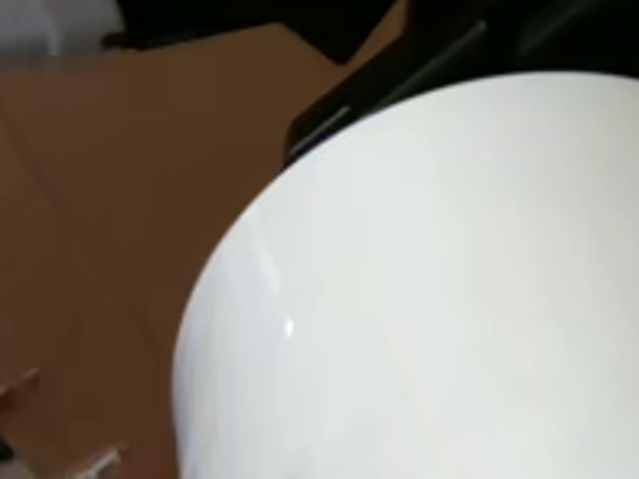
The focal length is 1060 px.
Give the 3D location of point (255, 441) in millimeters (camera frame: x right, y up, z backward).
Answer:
(-4, -15, -80)

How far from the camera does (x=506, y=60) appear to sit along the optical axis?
181 millimetres

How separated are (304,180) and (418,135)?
0.012 metres

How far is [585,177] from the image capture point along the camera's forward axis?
8.2 cm

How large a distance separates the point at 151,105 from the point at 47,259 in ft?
0.554

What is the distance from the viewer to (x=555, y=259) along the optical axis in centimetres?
7.6

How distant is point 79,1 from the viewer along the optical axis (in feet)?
0.834

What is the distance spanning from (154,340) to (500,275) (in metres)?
0.958

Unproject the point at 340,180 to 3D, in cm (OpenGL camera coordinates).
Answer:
(0.2, 0.5, -9.3)

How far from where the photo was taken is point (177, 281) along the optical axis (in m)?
0.995

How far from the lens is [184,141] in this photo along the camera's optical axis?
37.30 inches

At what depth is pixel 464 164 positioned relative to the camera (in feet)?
0.284

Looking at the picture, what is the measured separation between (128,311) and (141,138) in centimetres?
16.1

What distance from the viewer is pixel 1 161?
96.5cm

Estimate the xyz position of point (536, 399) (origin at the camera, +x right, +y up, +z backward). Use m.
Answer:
(0.014, -0.010, -0.068)

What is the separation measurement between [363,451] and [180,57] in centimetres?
87.2

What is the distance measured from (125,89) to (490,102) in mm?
866

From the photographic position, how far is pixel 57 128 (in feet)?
3.119
